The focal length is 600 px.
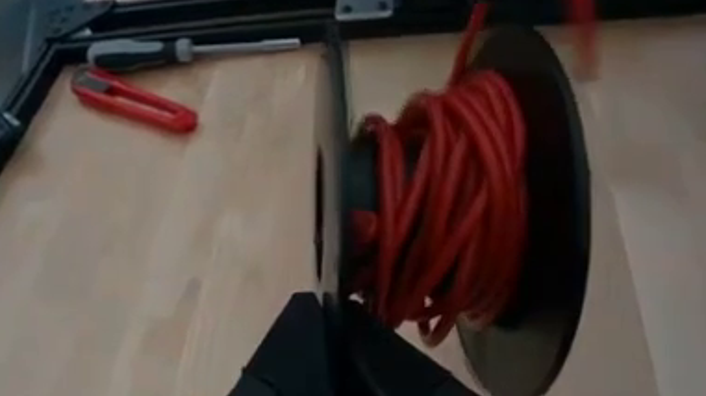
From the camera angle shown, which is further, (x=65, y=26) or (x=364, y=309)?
(x=65, y=26)

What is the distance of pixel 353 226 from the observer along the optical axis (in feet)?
0.348

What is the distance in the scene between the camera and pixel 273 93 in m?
0.504

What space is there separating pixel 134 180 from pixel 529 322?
0.404 meters

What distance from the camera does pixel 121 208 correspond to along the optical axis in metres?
0.438

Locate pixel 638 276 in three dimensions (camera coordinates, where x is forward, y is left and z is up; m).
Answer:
(0.356, -0.159, -0.045)

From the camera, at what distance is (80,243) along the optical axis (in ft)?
1.374

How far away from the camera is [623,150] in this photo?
0.419 meters

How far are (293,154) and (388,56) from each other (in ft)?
0.421

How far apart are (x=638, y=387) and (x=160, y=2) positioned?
0.526 metres

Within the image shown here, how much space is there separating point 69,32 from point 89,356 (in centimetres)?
36.4

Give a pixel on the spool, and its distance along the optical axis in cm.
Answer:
(527, 219), 11.2 cm

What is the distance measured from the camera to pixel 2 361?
1.181 feet

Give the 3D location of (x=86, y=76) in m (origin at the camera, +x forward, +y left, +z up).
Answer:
(0.542, 0.251, 0.115)

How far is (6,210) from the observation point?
452 millimetres

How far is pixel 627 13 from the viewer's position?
505 mm

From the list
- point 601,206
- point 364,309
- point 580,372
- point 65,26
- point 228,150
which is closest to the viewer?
point 364,309

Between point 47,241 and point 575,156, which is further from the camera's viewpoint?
point 47,241
